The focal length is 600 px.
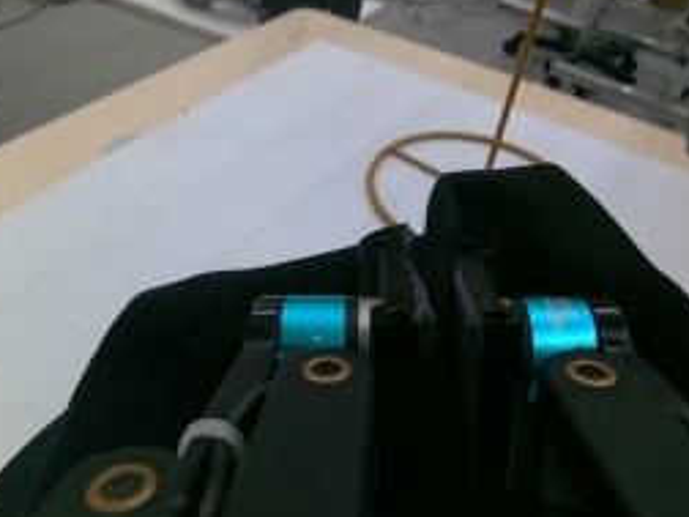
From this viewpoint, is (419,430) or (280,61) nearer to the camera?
(419,430)

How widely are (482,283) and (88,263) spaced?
0.291m

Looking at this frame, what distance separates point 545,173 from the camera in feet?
0.492

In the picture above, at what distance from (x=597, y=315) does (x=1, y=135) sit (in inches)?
66.43

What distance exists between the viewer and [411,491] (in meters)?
0.087

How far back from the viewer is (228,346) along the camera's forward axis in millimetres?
126

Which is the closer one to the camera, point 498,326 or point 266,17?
point 498,326

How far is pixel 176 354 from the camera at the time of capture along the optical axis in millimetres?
127

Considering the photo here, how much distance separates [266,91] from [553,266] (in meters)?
0.417

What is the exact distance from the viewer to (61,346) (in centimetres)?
29.1

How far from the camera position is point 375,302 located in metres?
0.087

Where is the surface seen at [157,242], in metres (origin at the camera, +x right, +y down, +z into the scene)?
(-0.110, -0.010, 0.352)

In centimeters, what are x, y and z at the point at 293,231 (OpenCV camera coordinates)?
(-3.1, -1.7, 37.3)

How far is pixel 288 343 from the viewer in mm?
85

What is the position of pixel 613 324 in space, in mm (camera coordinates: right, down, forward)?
(37, 9, 81)

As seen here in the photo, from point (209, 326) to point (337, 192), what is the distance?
28.6 cm

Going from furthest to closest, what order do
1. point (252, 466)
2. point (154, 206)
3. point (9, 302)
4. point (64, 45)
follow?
1. point (64, 45)
2. point (154, 206)
3. point (9, 302)
4. point (252, 466)

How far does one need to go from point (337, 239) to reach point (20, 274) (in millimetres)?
177

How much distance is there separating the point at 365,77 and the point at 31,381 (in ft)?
1.253

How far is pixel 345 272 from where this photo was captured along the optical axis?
12.4 cm

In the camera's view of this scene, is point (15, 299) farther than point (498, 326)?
Yes

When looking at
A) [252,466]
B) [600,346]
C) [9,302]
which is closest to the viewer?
[252,466]

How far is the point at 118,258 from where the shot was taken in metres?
0.339
